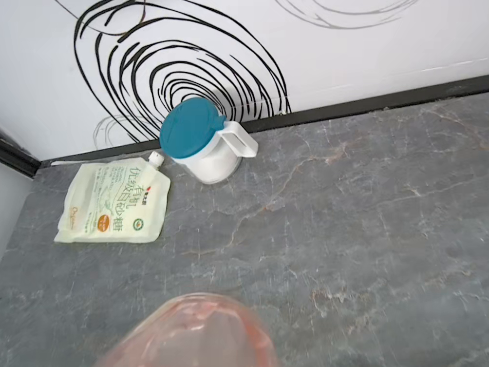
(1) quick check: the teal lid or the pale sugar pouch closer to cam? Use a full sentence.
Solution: Comparing the teal lid with the pale sugar pouch, the nearer to the camera is the teal lid.
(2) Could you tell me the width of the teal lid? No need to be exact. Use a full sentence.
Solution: From the image, the width of the teal lid is estimated at 8 cm.
